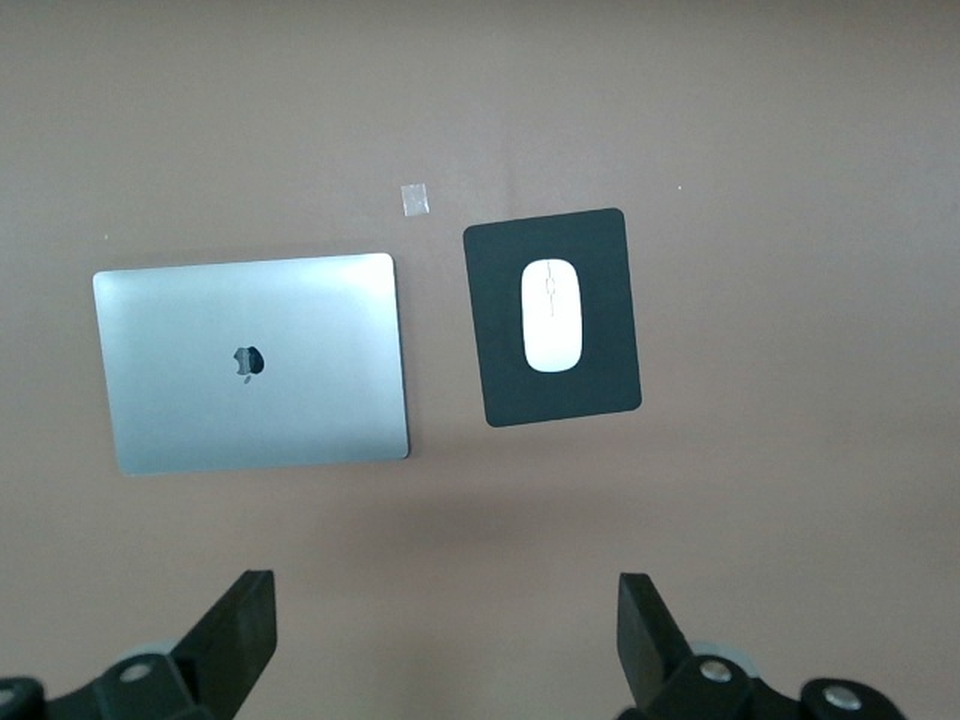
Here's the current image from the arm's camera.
[request] From which side should air be blown at the silver laptop to move it away from the photo's middle, right or left?
[reply] right
[request] After a 180-degree roll of the camera about its lens axis, is the white mouse pictured to the left or right of the silver laptop?
[reply] left
[request] Shooting from very close at one fixed distance, which of the white mouse or the silver laptop would need fewer photos stitched together to cover all of it?
[reply] the white mouse
[request] To describe the silver laptop compared to the white mouse in real life, which word is accurate, smaller or bigger?
[reply] bigger
